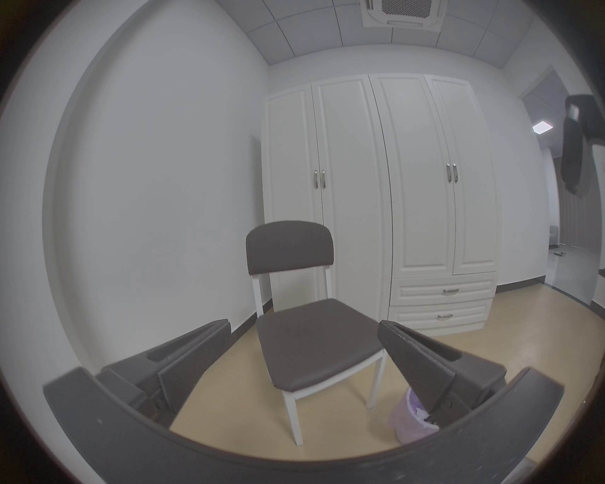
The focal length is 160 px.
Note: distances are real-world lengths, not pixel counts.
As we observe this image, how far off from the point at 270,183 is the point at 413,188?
0.87 meters

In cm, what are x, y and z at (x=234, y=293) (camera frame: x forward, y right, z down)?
(107.0, -47.6, 35.1)

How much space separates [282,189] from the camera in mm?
1018

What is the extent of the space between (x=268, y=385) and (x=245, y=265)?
0.82m

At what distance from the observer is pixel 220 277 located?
0.96 m

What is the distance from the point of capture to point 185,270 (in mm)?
720

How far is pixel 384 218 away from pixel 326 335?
70.0cm

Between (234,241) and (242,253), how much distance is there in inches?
4.89

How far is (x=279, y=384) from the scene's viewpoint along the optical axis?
11.62 inches

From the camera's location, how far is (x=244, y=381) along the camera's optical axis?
676 mm

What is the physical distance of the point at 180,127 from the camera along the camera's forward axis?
24.86 inches

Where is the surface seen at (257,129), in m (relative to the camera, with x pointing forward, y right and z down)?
(1.354, -0.431, -1.103)

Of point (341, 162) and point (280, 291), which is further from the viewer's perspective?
point (280, 291)

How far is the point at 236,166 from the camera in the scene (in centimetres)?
110.4

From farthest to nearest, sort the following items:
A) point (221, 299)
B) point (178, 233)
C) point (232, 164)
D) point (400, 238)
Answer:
point (232, 164), point (221, 299), point (400, 238), point (178, 233)

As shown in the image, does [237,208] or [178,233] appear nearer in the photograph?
[178,233]

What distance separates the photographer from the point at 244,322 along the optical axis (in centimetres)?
113.6

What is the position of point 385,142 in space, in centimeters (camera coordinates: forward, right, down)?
(79.2, 48.4, -58.3)

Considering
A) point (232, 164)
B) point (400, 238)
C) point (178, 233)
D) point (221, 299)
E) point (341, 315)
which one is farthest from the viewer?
point (232, 164)

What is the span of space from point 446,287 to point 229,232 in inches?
56.91

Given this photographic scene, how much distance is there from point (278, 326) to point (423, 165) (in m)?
1.09

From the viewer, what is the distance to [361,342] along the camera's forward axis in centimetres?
41.4

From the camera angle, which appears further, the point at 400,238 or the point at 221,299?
the point at 221,299
